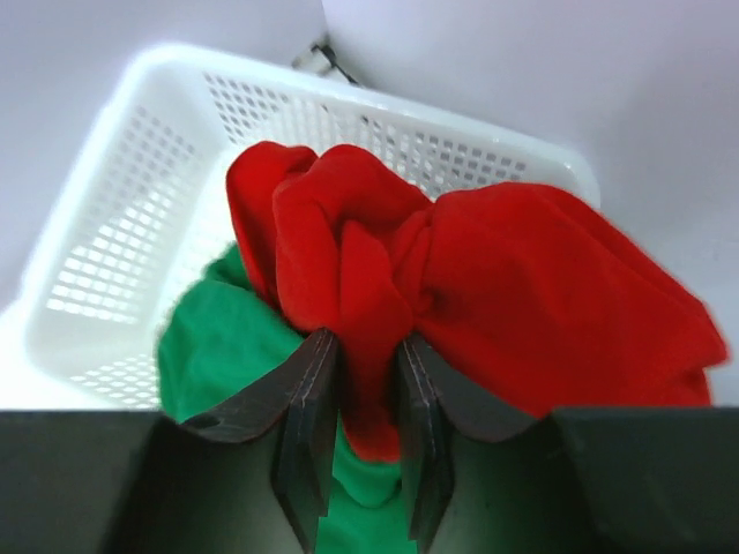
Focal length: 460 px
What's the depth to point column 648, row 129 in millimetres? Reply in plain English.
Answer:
Around 235 millimeters.
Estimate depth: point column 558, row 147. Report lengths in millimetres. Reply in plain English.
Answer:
The camera is 287 millimeters from point column 558, row 147.
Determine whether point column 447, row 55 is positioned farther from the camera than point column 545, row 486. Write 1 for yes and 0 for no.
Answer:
1
